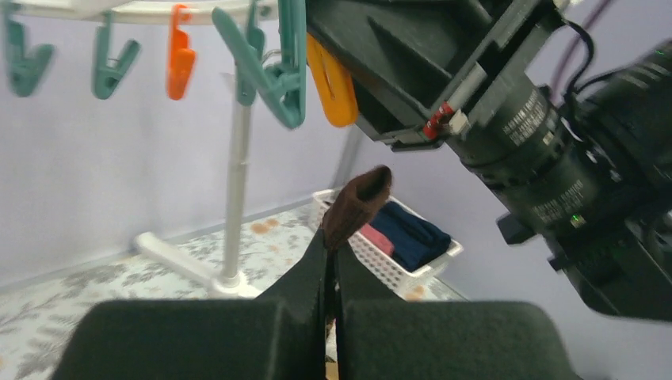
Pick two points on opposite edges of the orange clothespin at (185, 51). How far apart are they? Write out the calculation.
Physical size ≈ 2.1 cm
Edge pixels: (169, 51), (195, 52)
Apparent size = √((195 − 169)² + (52 − 51)²) = 26 px
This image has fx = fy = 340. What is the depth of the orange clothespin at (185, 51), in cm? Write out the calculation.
Distance = focal length × physical size ÷ apparent size = 340 × 2.1 ÷ 26 = 27.5 cm
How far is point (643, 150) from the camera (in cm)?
17.7
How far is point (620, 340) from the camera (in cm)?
63.8
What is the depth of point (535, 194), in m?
0.199
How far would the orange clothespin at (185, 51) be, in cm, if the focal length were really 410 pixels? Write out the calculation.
Distance = focal length × physical size ÷ apparent size = 410 × 2.1 ÷ 26 = 33.1 cm
